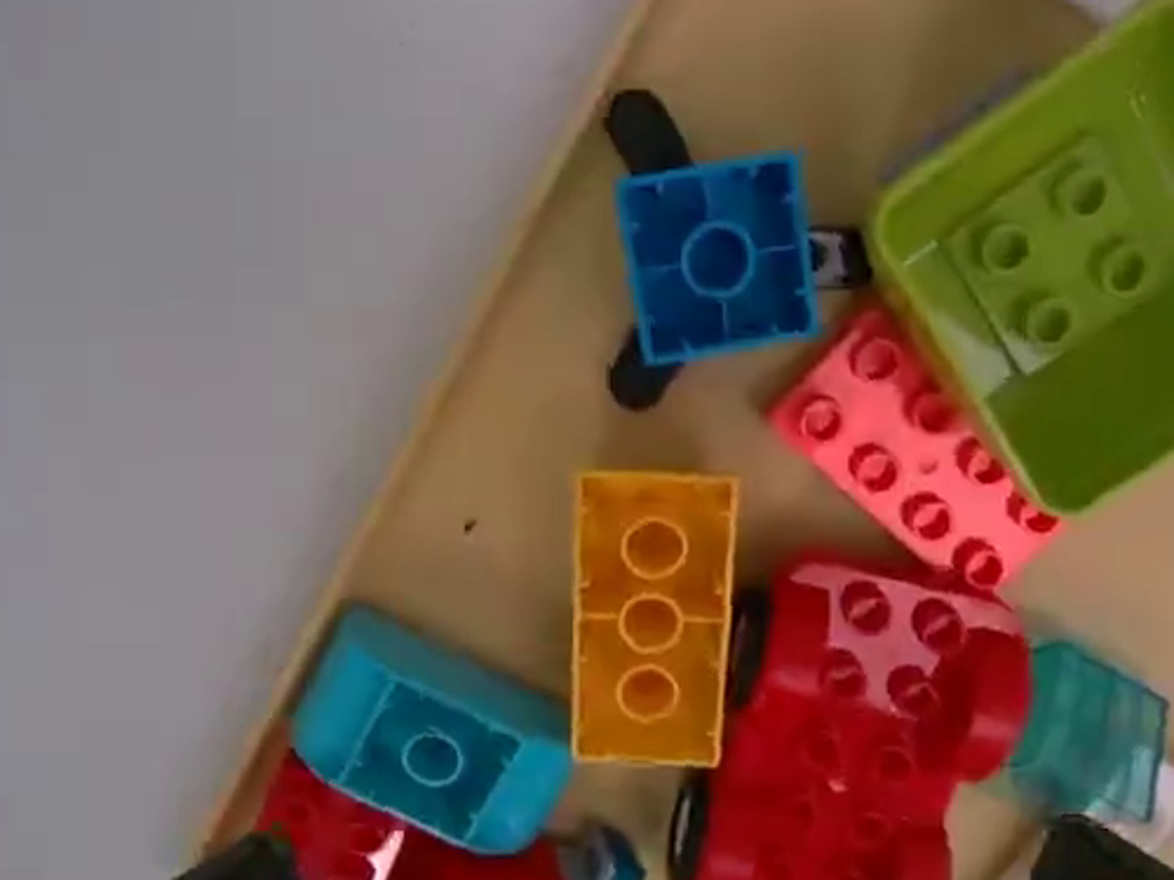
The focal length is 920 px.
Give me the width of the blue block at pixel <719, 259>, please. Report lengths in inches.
1.3 in
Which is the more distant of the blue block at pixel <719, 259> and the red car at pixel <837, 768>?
The red car
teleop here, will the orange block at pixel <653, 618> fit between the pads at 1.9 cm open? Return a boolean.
False
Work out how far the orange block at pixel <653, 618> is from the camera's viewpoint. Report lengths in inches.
7.7 in
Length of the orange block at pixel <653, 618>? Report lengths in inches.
2.5 in
